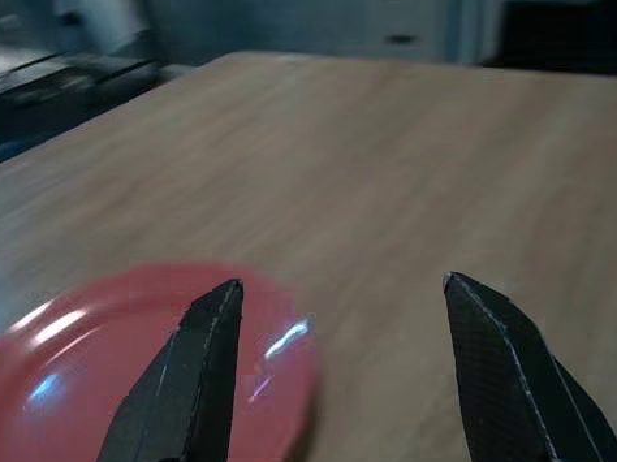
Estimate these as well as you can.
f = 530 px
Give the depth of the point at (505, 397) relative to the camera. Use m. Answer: 0.079 m
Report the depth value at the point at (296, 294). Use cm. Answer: 36.6 cm
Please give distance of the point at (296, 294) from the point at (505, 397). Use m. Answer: 0.290 m
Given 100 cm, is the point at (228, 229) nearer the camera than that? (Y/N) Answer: Y
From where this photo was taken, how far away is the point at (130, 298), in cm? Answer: 36.4 cm
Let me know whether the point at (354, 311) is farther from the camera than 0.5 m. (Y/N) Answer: N
